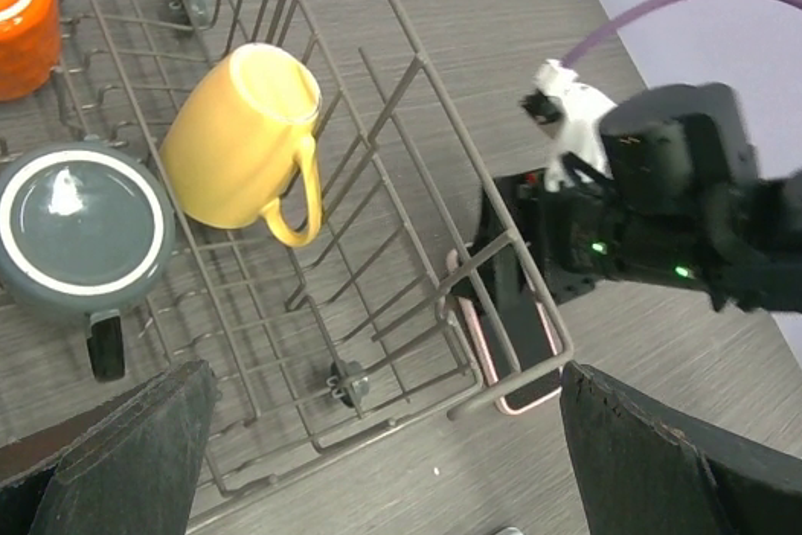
The depth of the grey mug at (78, 215) is 28.4 cm.
The off-center distance of the yellow mug at (237, 144) from the gripper centerline is 8.7 cm to the left.
As far as I can tell, the yellow mug at (237, 144) is 33.8 cm from the camera.
Relative to my fingers, the grey mug at (78, 215) is on my left.
